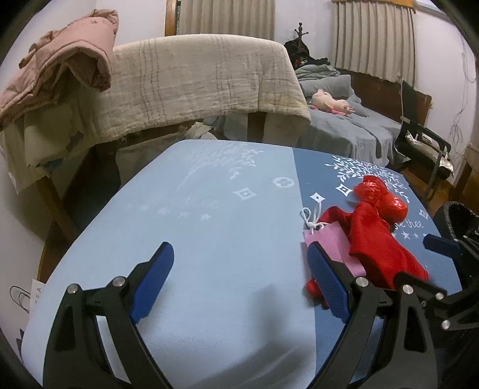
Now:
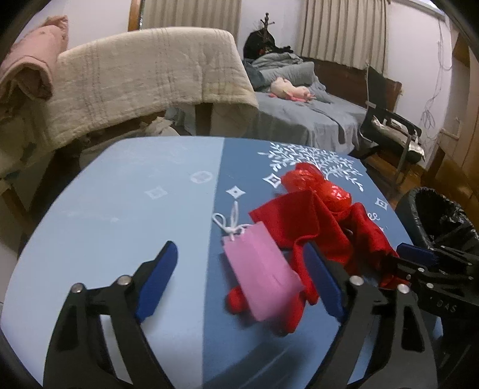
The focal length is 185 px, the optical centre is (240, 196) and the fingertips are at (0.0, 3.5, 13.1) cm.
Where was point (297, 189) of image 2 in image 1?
[368, 199]
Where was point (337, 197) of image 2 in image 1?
[399, 207]
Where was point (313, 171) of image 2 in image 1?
[379, 183]
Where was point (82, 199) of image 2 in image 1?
[156, 196]
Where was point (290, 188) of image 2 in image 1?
[362, 198]
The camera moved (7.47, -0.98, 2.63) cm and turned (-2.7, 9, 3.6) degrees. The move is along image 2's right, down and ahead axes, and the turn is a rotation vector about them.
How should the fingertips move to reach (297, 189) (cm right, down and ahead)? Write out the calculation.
In image 1: (368, 199)
Lens distortion: too large to triangulate
Depth by eye ≈ 21.1 cm
Right of the camera ≈ 6.7 cm
Down from the camera ≈ -0.8 cm
Offset = (right, down, depth) - fingertips = (6.7, -0.8, 21.1) - (0.0, 3.5, 13.1) = (6.7, -4.3, 8.0) cm
Between the fingers? no
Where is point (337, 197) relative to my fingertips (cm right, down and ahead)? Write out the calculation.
In image 1: (399, 207)
Lens distortion: too large to triangulate
Depth by eye ≈ 18.4 cm
Right of the camera ≈ 10.7 cm
Down from the camera ≈ 0.2 cm
Offset = (right, down, depth) - fingertips = (10.7, 0.2, 18.4) - (0.0, 3.5, 13.1) = (10.7, -3.3, 5.3) cm
Between the fingers? no
